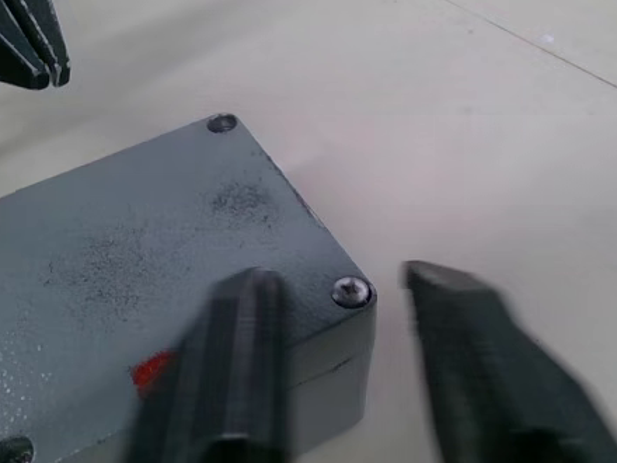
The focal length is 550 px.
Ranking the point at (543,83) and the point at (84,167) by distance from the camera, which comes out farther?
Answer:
the point at (543,83)
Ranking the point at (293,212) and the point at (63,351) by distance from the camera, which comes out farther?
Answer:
the point at (293,212)
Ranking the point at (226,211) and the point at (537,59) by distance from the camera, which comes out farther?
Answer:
the point at (537,59)
